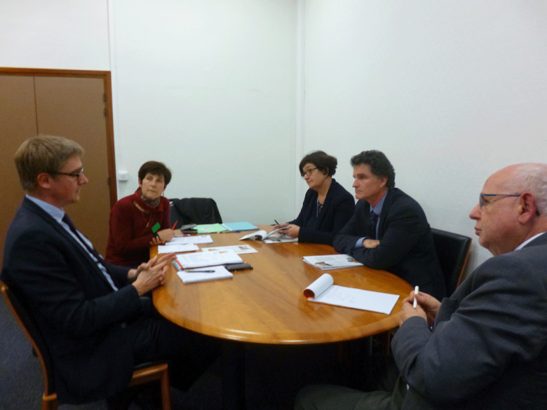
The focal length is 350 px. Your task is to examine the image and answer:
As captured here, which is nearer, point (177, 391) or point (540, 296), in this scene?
point (540, 296)

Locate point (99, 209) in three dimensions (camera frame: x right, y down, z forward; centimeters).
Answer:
(-197, 6, 394)

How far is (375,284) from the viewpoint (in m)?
1.53

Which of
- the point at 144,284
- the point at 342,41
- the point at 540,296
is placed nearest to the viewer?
the point at 540,296

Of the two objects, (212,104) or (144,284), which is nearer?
(144,284)

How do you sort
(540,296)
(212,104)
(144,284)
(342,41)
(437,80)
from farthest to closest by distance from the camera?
(212,104), (342,41), (437,80), (144,284), (540,296)

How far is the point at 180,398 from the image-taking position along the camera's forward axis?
1861 millimetres

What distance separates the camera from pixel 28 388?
6.44 feet

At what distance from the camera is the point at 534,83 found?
1.69 meters

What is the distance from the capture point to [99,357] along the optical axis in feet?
4.00

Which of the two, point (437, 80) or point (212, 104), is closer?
point (437, 80)

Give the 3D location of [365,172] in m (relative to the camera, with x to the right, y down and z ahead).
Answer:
(0.54, -0.19, 2.04)

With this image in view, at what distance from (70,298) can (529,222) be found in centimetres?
138

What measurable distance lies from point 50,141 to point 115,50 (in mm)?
3019

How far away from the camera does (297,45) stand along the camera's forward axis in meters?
4.45

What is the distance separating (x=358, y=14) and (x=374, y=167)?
196 centimetres

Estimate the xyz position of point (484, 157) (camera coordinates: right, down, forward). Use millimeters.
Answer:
(1198, -270, 1961)

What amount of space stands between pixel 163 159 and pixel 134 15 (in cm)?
161

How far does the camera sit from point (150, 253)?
2.17m

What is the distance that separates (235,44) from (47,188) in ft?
11.5

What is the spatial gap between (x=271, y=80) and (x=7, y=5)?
9.41 feet

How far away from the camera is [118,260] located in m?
2.35

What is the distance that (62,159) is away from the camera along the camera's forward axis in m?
1.33
